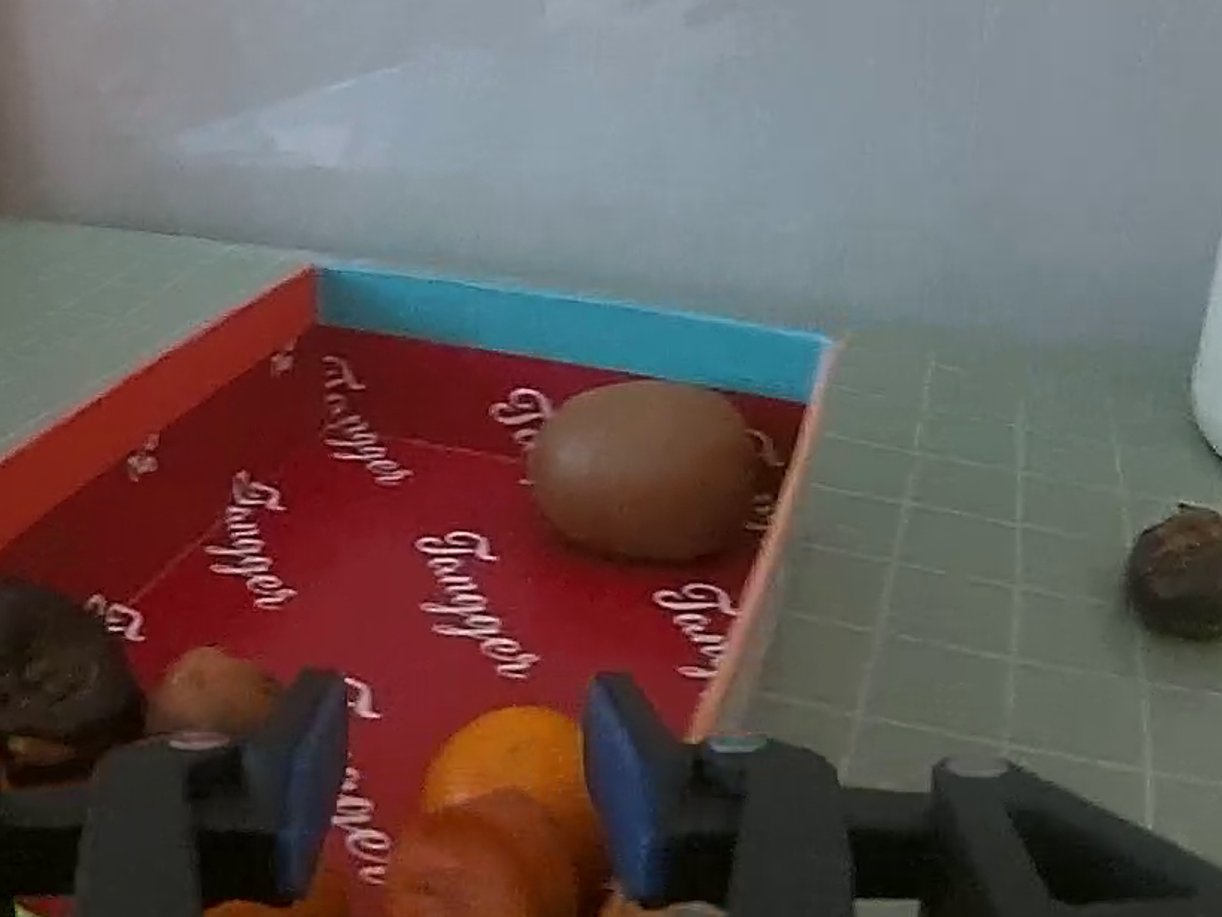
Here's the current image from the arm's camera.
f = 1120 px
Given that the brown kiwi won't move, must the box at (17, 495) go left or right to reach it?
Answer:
right
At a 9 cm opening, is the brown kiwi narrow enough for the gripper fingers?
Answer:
yes
